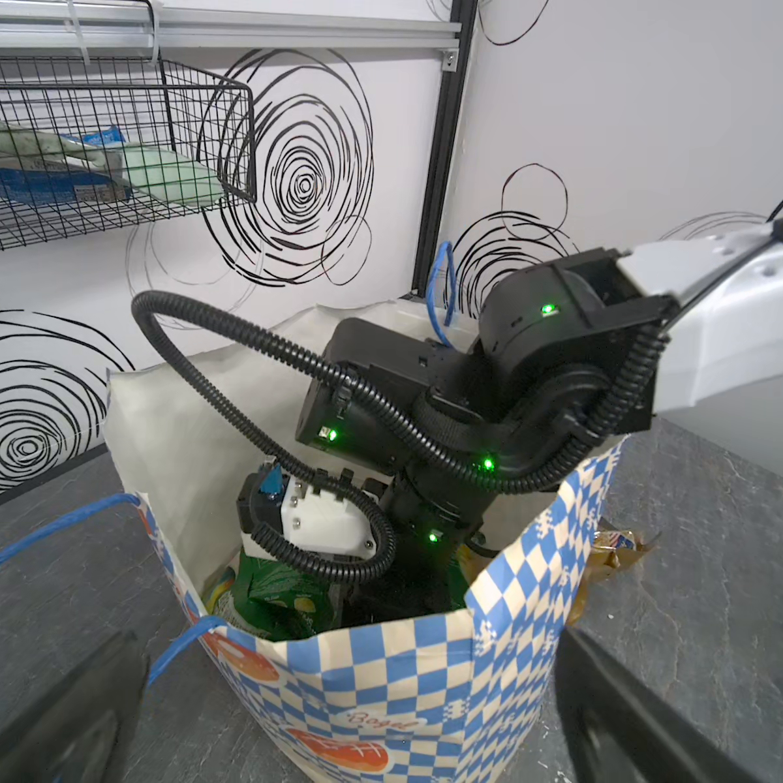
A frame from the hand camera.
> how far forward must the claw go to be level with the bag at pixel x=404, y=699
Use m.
0.048
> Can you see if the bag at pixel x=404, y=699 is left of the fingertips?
No
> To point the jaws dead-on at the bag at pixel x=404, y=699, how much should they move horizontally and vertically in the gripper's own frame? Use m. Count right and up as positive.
0.024, -0.097
